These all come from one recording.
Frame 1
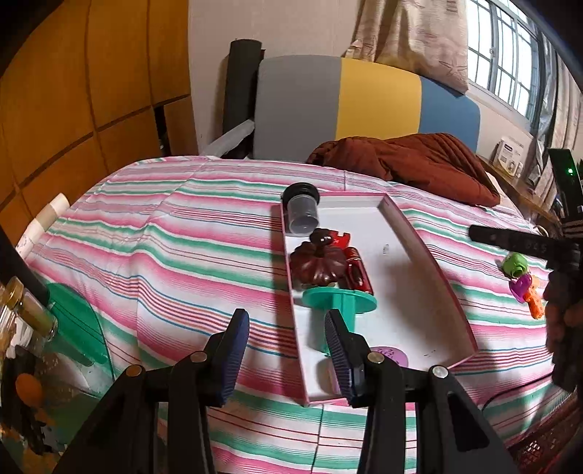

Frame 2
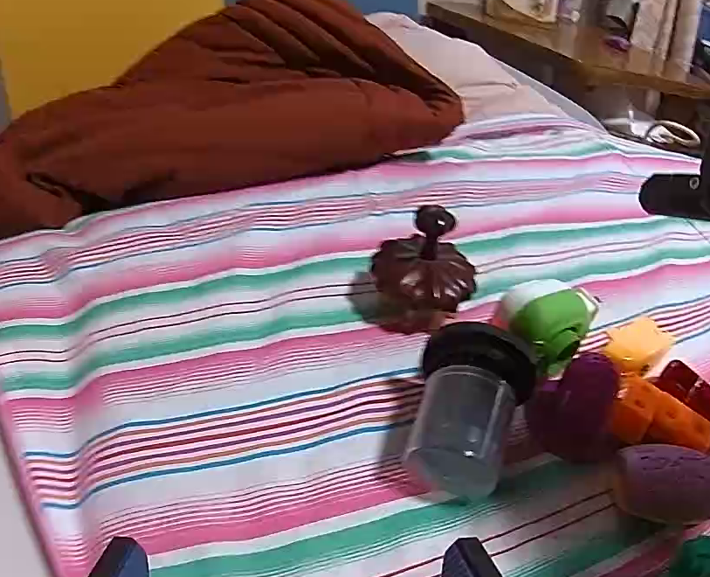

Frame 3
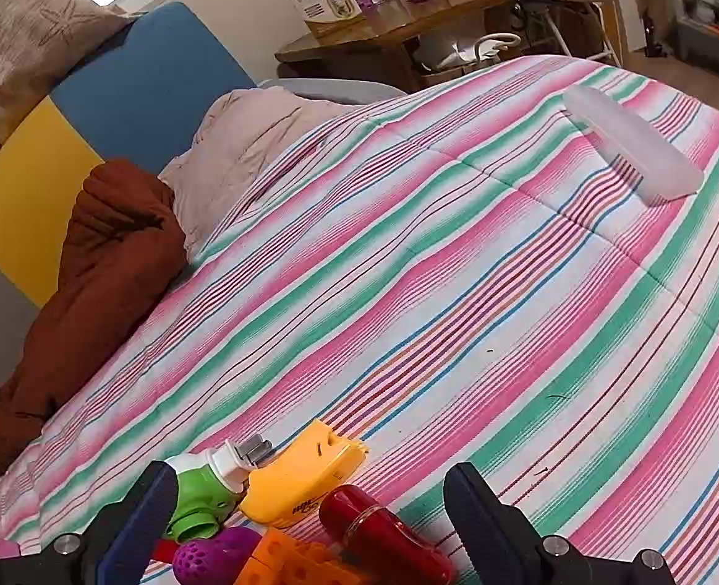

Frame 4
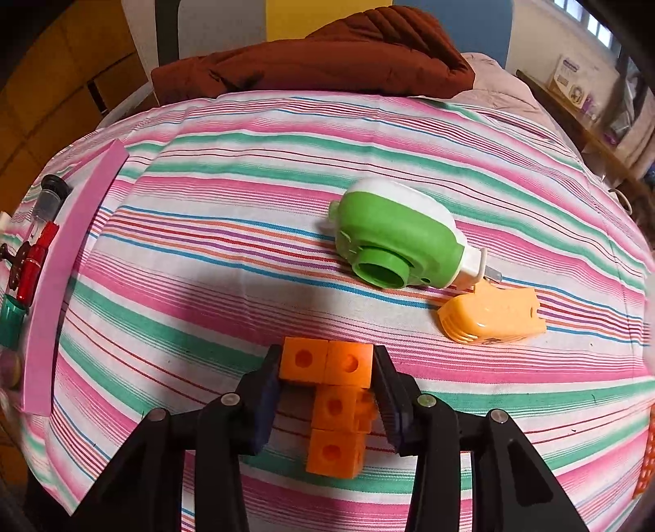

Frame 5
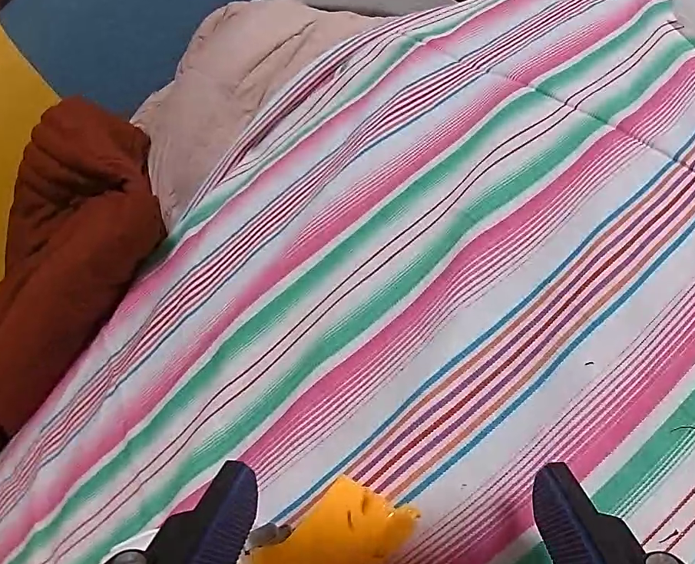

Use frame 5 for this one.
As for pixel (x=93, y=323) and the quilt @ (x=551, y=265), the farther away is pixel (x=93, y=323).
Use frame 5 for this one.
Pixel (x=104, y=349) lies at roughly 31.4 cm from the camera.
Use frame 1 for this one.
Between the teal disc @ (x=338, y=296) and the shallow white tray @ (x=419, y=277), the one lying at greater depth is the shallow white tray.
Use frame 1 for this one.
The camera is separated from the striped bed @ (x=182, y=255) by 29.3 cm.
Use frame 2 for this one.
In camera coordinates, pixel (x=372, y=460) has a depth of 23.7 cm.
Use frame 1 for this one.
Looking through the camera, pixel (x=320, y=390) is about 17.1 cm away.
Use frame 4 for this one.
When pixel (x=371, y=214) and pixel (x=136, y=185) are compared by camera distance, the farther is pixel (x=136, y=185).
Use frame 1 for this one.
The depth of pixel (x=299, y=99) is 80.9 cm.
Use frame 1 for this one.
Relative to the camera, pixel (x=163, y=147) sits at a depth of 97.1 cm.
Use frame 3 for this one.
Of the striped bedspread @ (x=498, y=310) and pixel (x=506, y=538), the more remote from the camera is the striped bedspread @ (x=498, y=310).
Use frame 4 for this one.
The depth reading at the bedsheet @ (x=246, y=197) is 16.2 cm.
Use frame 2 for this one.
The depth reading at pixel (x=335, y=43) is 50.5 cm.
